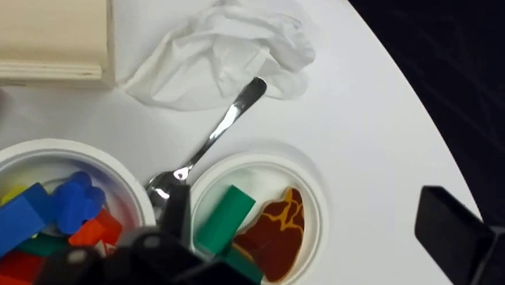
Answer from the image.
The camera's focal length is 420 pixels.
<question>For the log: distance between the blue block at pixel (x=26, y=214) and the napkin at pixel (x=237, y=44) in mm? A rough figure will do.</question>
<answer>215 mm</answer>
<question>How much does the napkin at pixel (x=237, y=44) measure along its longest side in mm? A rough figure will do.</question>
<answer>146 mm</answer>
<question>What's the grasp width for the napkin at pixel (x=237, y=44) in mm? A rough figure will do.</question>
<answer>94 mm</answer>
